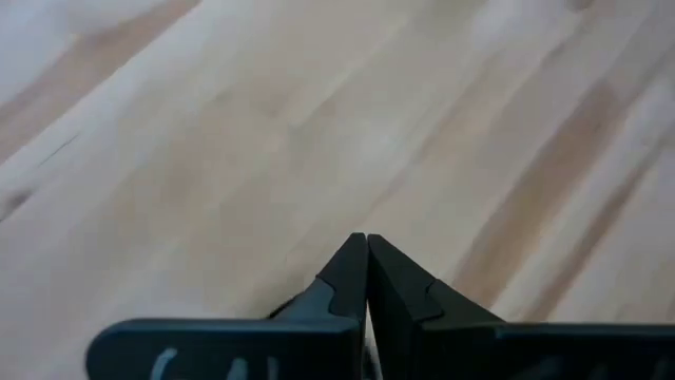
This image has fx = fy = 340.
Query: Not the pixel distance, the real one: how far is the surface at 248,284 from the surface at 621,102?
Result: 12 inches
Query: Can you estimate how far the surface at 384,170 is from the surface at 277,127?
Result: 3 inches
Query: If you measured straight from the surface at 224,146 to the surface at 622,182 with a ruler, what would you get?
Result: 12 inches
Query: Does the surface at 621,102 lie farther from the camera than the surface at 224,96?
Result: Yep
Query: How far off is the surface at 248,284 from whoever took this picture?
Result: 8 inches
Query: Hey, which is nearer the camera, the surface at 622,182 or the surface at 224,146?
Result: The surface at 224,146
